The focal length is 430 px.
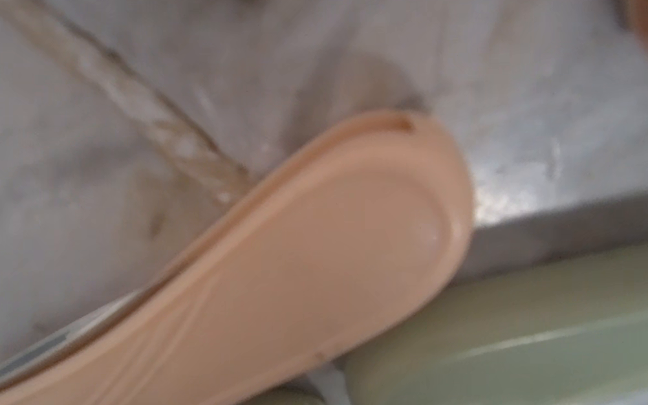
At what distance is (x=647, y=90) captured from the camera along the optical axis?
0.175 ft

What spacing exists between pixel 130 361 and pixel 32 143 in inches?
1.11

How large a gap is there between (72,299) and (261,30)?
44mm

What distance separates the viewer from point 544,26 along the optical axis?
0.161 ft

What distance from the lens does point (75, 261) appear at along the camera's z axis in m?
0.056

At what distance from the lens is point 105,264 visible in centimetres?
5.7

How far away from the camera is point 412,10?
47 millimetres

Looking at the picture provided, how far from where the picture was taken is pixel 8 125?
0.156 feet

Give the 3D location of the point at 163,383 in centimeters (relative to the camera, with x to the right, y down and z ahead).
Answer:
(-2.2, 2.3, 5.5)

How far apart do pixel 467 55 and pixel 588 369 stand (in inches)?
1.62

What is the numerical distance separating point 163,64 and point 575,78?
4.4 centimetres

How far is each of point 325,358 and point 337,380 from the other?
19 mm

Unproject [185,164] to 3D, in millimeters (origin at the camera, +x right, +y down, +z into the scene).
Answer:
(-17, -4, 52)

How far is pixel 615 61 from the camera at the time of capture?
0.169ft

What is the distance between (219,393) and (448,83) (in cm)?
4.6

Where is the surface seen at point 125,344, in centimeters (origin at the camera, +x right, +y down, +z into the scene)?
(-2.6, 1.8, 5.3)

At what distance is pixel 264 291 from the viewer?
49mm

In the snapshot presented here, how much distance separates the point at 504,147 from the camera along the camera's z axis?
0.055m
